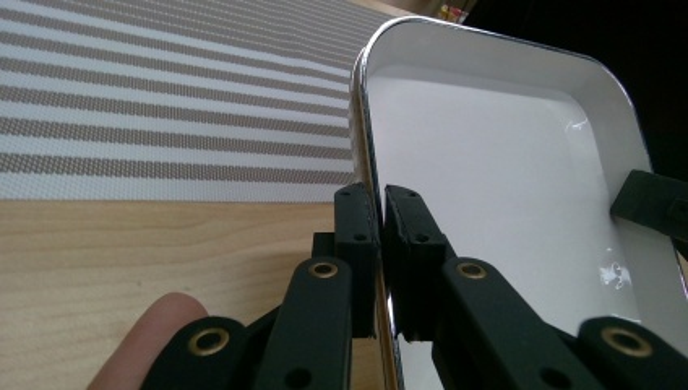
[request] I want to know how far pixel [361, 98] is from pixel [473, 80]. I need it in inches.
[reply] 3.4 inches.
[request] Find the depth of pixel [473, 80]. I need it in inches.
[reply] 7.1 inches.
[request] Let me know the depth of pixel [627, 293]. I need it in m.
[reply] 0.164 metres.
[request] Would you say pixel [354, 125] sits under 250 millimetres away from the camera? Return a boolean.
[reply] True
